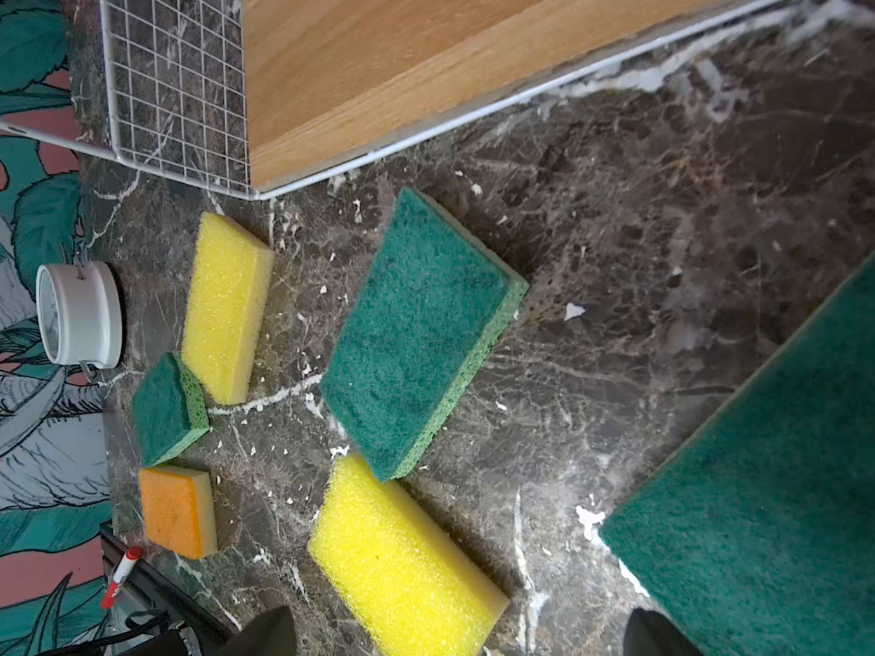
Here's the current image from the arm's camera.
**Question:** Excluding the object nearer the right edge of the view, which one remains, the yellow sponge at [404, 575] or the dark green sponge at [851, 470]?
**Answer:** the yellow sponge

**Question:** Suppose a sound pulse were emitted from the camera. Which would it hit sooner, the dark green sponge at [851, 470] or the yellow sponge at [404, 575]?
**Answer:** the dark green sponge

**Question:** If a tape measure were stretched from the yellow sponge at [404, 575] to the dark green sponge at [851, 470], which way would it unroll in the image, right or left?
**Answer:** right

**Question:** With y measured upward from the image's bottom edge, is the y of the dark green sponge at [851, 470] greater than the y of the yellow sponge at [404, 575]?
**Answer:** yes

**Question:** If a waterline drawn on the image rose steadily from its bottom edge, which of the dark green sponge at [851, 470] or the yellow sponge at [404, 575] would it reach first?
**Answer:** the yellow sponge

